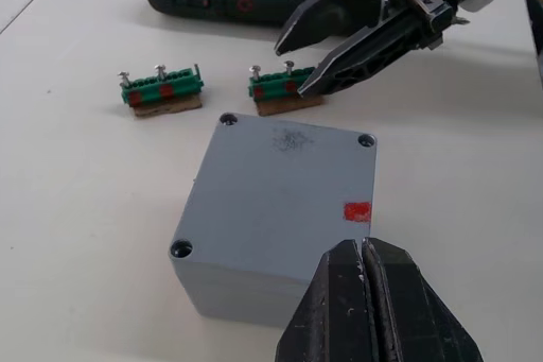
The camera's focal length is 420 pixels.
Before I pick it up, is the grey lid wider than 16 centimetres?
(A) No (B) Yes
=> (A) No
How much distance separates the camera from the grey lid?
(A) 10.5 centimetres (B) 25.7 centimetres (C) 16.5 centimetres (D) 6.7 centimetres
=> (C) 16.5 centimetres
